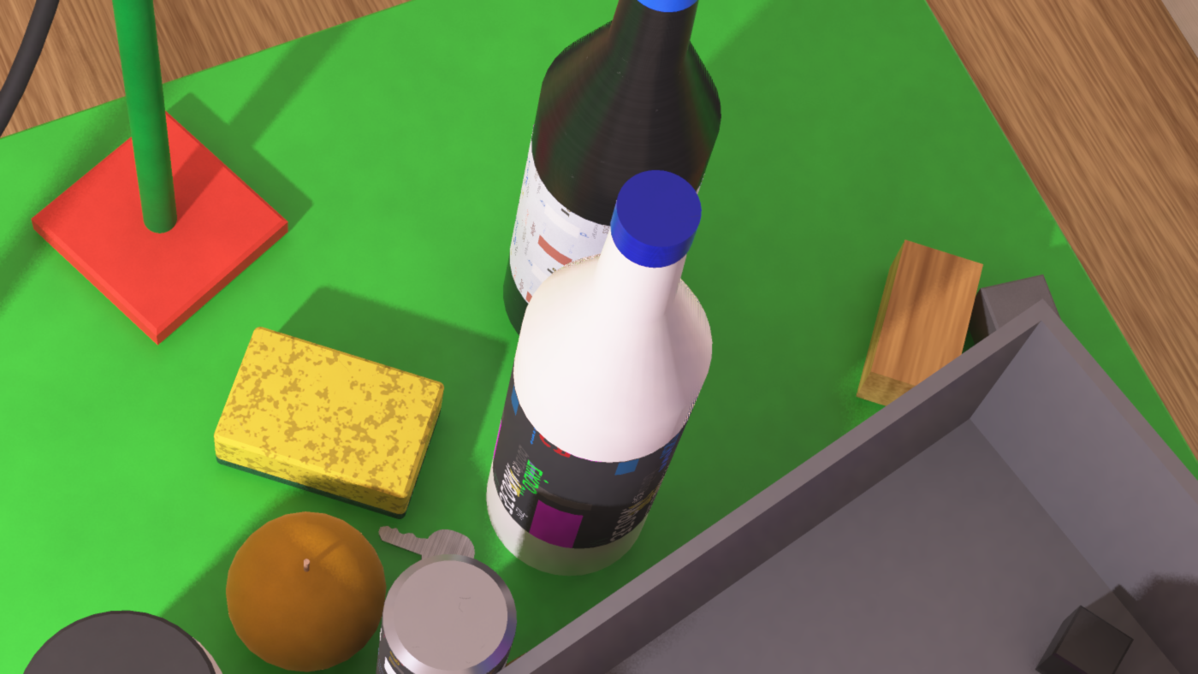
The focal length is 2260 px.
What is the depth value of the sponge at (329, 422)? A rough figure will do. Don't use digits.
forty inches

What is the depth value of the block at (918, 321)? A rough figure will do. Don't use digits.
forty-three inches

What is the depth value of the cube at (1085, 646)? A rough figure will do. Don't use digits.
forty inches

What is the depth value of point (1174, 670)? A rough figure will do. Don't use digits.
forty-two inches

What is the depth value of point (121, 22)? A rough figure will do. Don't use digits.
thirty-six inches

What is the depth value of the bottle at (601, 387)? A rough figure will do. Don't use digits.
thirty-four inches

Find the distance between point (818, 436) and the camera. A rough figure will do. Don't use digits.
forty-three inches

What's the range from the camera to point (1034, 588)? A rough figure will do. Don't use digits.
forty-two inches

